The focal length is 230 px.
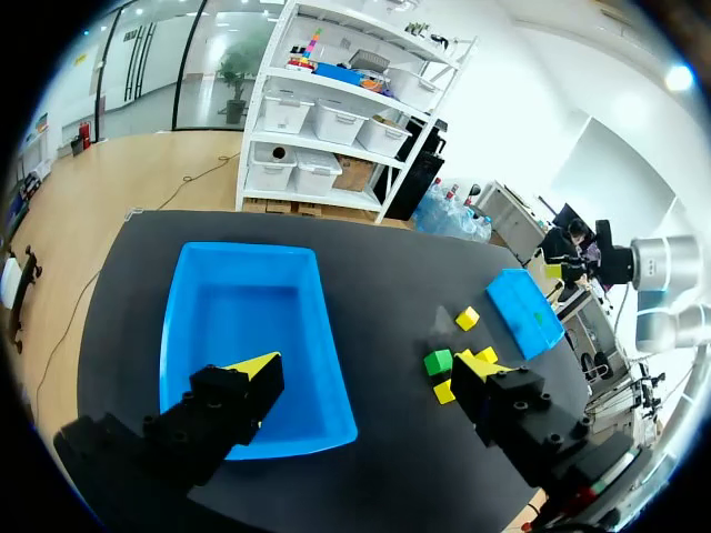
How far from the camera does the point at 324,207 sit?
5.734 feet

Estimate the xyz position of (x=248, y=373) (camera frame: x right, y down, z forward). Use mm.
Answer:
(-45, 39, 75)

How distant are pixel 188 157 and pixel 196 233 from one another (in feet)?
6.69

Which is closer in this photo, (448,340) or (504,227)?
(448,340)

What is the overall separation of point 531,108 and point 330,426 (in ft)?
10.84

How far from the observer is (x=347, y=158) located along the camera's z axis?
1535mm

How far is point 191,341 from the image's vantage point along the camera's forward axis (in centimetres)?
20.9

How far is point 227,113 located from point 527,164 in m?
3.81

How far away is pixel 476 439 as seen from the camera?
0.26m

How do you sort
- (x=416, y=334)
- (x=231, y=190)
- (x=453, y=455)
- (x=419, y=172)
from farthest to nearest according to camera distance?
(x=419, y=172) → (x=231, y=190) → (x=416, y=334) → (x=453, y=455)

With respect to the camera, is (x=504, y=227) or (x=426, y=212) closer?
(x=426, y=212)

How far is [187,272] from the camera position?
0.715 feet

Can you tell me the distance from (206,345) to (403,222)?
2013mm

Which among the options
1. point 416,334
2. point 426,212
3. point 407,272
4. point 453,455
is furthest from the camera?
point 426,212

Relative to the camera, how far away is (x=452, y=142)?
2.02 metres

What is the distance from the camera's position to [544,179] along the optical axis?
257.7cm

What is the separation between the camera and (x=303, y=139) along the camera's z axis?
46.65 inches

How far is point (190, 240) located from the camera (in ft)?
0.97

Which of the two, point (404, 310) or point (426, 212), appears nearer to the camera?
point (404, 310)

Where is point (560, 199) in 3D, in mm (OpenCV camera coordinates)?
(2732, -1020, 2331)

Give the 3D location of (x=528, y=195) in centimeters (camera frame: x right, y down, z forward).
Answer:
(237.3, -111.1, 270.3)

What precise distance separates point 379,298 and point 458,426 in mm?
246

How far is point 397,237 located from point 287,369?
38.1 centimetres
